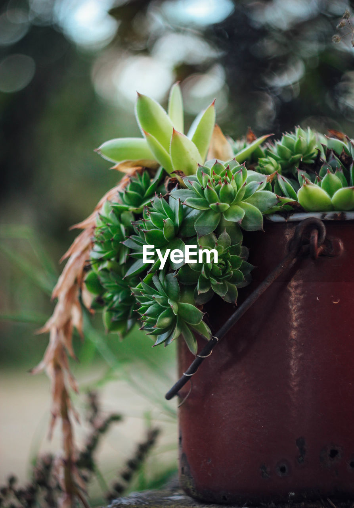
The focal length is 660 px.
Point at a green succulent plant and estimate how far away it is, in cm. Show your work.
Location: (169, 138)
Edge pixels: (96, 150), (266, 136)
Apparent size = sqrt((266 - 96)^2 + (150 - 136)^2) = 171 px
True size: about 9.2 cm
Depth = focal length * true size / apparent size = 660 * 9.2 / 171 = 35.5 cm
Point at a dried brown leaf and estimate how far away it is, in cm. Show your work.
Location: (219, 146)
Edge pixels: (215, 124), (223, 160)
Apparent size = sqrt((223 - 215)^2 + (160 - 124)^2) = 37 px
True size: about 2.1 cm
Depth = focal length * true size / apparent size = 660 * 2.1 / 37 = 37.5 cm
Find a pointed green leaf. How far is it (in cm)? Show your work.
Location: (203, 130)
Edge pixels: (203, 161), (213, 101)
Apparent size = sqrt((213 - 203)^2 + (161 - 101)^2) = 61 px
True size: about 3.3 cm
Depth = focal length * true size / apparent size = 660 * 3.3 / 61 = 35.7 cm
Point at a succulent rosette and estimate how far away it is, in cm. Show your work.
Location: (225, 197)
Edge pixels: (172, 192), (272, 206)
Apparent size = sqrt((272 - 172)^2 + (206 - 192)^2) = 101 px
True size: about 4.8 cm
Depth = focal length * true size / apparent size = 660 * 4.8 / 101 = 31.4 cm
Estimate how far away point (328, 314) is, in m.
0.33
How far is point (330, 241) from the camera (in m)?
0.33
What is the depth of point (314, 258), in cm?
32.4
